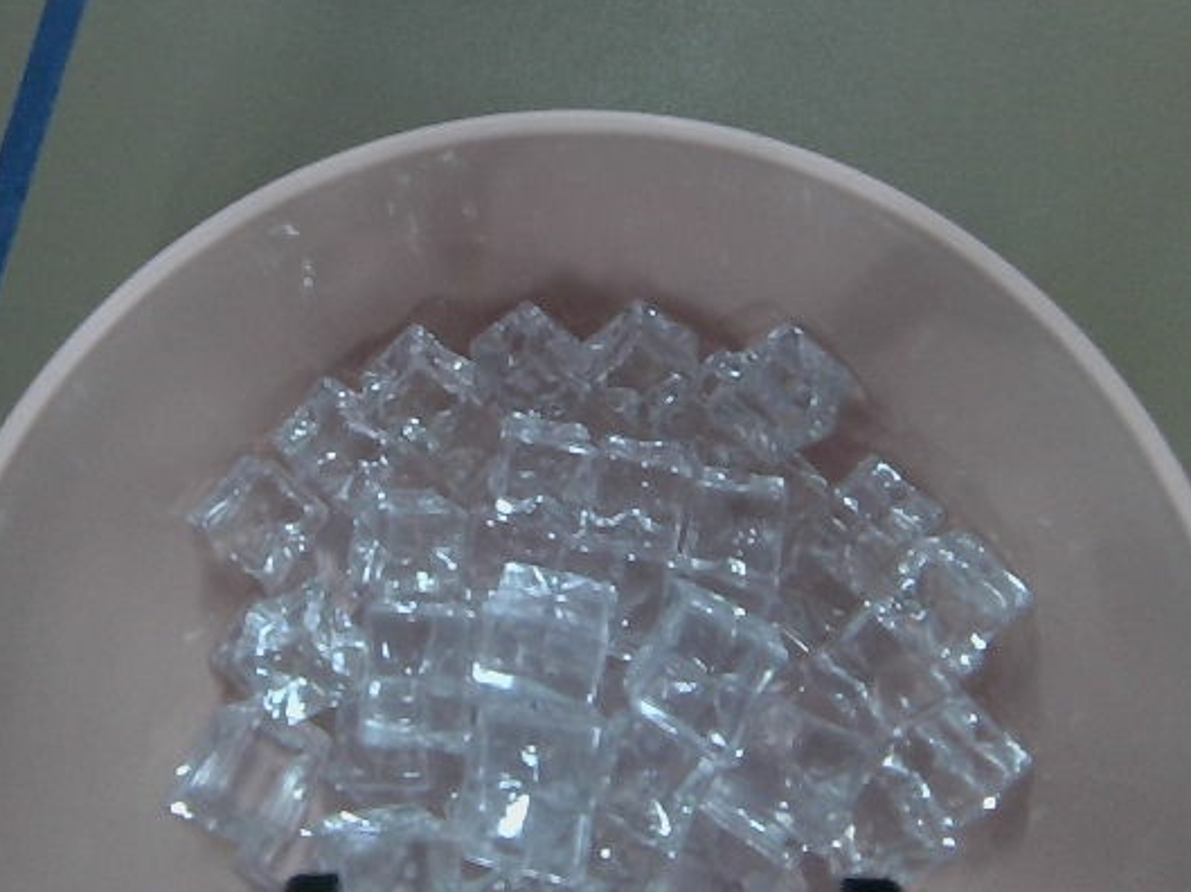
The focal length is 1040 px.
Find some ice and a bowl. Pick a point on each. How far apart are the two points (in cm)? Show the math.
Ice: pixel (710, 656), depth ≈ 20.5 cm
Bowl: pixel (59, 688), depth ≈ 18.5 cm
Difference in the image plane ≈ 12.0 cm
Depth difference = 20.5 − 18.5 = 2.0 cm
Straight-line distance = √(difference in the image plane² + depth difference²) = √(12.0² + 2.0²) = 12.2 cm
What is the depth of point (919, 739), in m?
0.202
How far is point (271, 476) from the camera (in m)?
0.214
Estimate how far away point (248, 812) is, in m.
0.208
